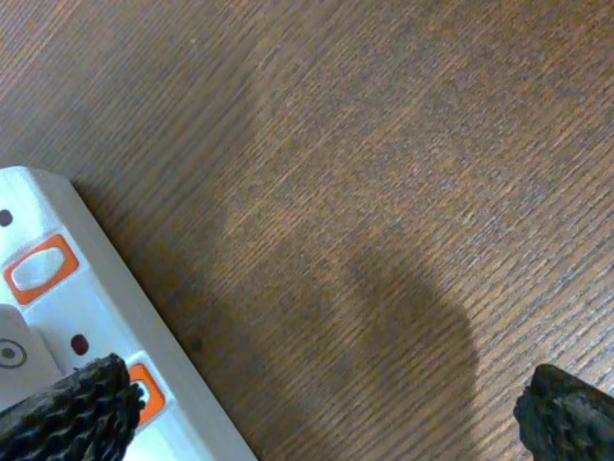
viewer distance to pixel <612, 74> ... 115 millimeters
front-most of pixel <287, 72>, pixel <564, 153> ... pixel <564, 153>
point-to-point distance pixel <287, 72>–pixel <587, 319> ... 125 millimeters
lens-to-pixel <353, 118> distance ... 139 millimeters
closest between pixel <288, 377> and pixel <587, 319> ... pixel <587, 319>
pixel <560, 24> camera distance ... 121 millimeters
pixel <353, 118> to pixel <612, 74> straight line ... 78 millimeters
